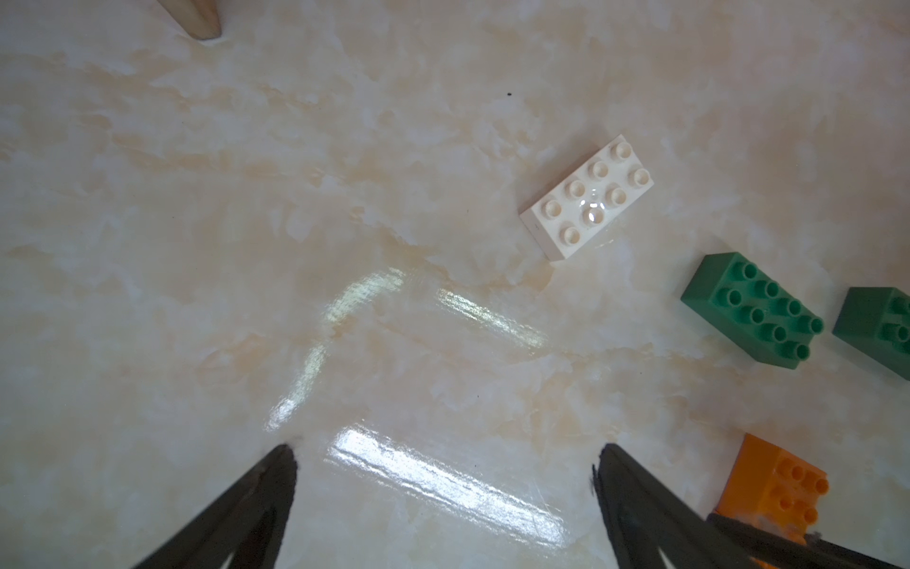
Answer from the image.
Which has fewer pixel columns between it and the image's left edge: the white lego brick seen at <611, 180> or the orange brick seen at <775, 487>?
The white lego brick.
If the orange brick seen at <775, 487> and the white lego brick seen at <611, 180> swapped places, which way would the white lego brick seen at <611, 180> have to move across the image, left or right?
Right.
